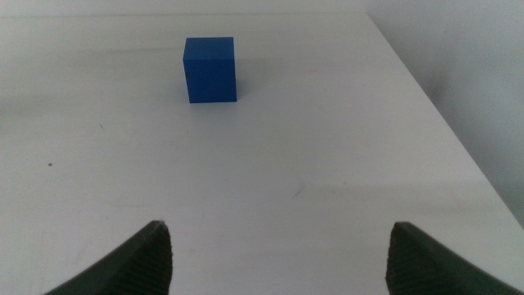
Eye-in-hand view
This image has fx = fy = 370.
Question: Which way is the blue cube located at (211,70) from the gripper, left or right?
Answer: left

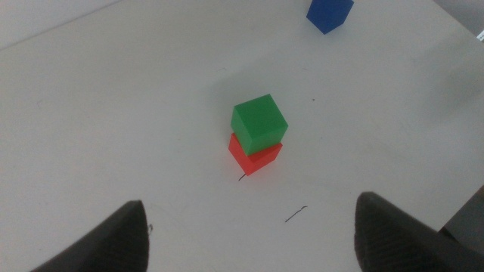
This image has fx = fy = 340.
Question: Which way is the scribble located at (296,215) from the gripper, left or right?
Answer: right

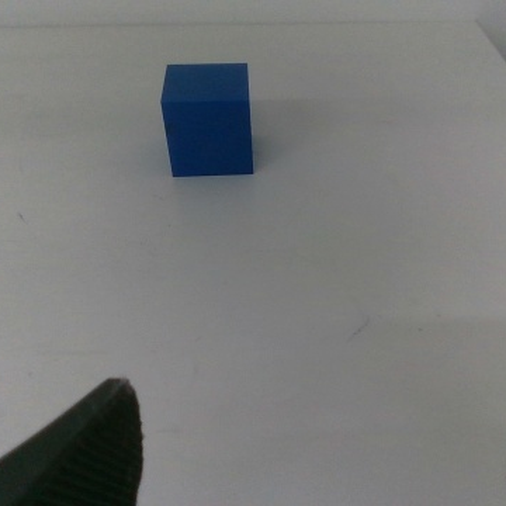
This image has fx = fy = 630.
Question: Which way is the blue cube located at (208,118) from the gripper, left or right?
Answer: left

